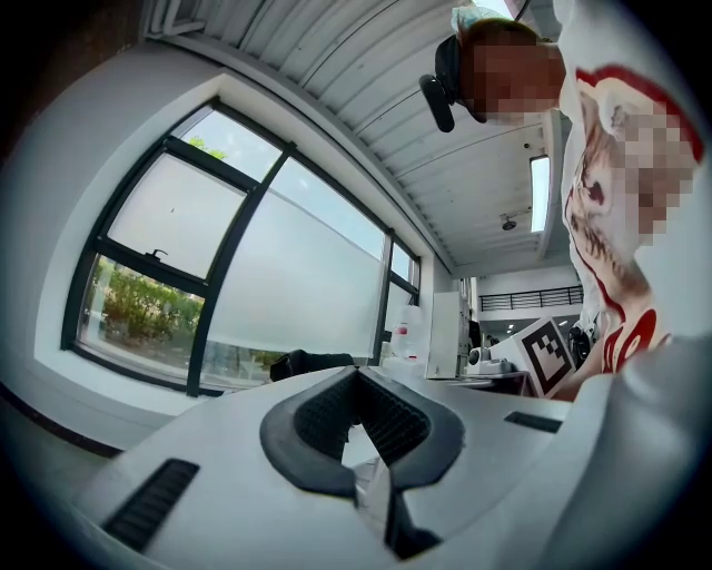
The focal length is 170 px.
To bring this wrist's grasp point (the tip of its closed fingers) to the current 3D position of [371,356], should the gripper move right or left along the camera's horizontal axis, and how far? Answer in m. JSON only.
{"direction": "right", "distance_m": 0.180}

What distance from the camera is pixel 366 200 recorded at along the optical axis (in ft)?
6.592

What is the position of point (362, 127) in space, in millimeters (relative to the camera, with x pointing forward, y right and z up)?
(1387, 76, 1629)

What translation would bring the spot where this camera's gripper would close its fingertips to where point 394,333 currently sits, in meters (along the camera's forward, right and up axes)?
(1.345, 0.347, -0.399)

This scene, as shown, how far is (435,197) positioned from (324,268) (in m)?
1.826

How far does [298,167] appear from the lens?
1498 millimetres

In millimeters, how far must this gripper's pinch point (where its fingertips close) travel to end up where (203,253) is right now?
1286

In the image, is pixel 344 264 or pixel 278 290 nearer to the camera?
pixel 278 290

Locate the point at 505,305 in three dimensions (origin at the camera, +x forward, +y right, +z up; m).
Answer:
(5.701, 6.383, -0.954)

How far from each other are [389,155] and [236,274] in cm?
197.4

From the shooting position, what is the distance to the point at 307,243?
59.12 inches

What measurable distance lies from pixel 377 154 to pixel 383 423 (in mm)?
2246

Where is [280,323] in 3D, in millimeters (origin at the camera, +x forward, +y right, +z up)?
(1252, -585, -320)

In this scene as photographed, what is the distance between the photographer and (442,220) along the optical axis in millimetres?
2452

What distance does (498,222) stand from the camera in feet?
6.837

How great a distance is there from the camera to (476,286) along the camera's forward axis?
6502 mm

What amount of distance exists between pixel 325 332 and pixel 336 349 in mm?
225

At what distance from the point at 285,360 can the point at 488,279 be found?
27.090 feet

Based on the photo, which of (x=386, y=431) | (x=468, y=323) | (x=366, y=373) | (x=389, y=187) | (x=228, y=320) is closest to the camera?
(x=386, y=431)

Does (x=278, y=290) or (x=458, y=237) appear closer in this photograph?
(x=278, y=290)

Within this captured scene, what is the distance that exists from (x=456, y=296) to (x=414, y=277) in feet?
2.724

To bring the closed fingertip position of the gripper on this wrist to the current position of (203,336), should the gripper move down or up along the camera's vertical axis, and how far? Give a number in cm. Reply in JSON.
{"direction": "down", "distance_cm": 26.9}

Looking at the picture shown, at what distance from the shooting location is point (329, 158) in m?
1.504

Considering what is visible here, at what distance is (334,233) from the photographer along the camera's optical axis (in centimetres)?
174.1

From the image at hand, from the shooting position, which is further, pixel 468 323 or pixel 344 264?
pixel 468 323

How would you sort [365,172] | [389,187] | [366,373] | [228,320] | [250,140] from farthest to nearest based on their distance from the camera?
[389,187]
[365,172]
[250,140]
[228,320]
[366,373]

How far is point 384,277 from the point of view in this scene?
7.176 feet
